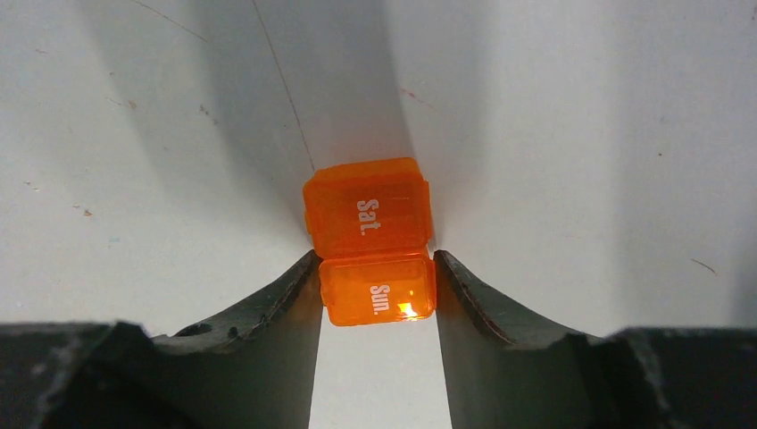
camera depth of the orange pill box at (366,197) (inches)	4.9
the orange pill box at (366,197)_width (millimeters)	39
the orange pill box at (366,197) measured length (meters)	0.056
